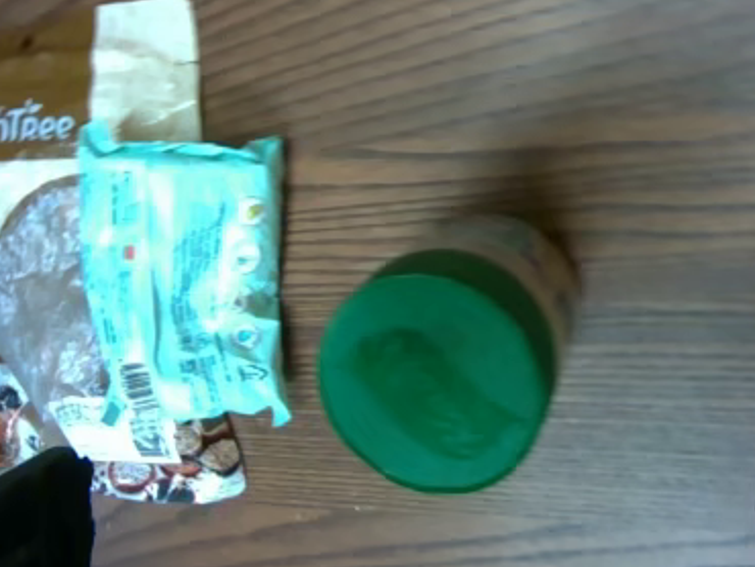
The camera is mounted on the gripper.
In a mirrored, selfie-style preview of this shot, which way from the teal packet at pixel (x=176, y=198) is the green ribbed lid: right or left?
left
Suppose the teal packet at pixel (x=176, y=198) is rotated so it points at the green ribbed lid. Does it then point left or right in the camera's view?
right
